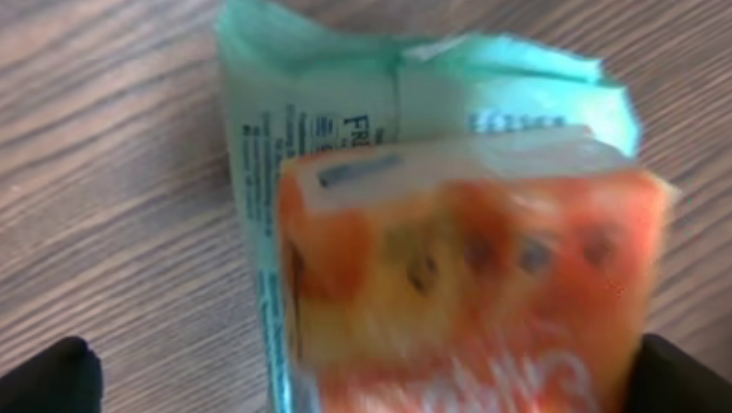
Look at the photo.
| range to the point at [608, 328] | 3.4 inches |
| range to the point at [342, 149] | 3.7 inches |
| range to the point at [342, 56] | 4.0 inches |
| range to the point at [257, 374] | 9.4 inches |
| range to the point at [452, 408] | 3.5 inches |
| range to the point at [562, 168] | 3.3 inches |
| the point at [342, 56] to the point at [452, 408] straight line | 2.3 inches |
| Distance (the point at [257, 374], the point at [608, 328]) | 7.0 inches |
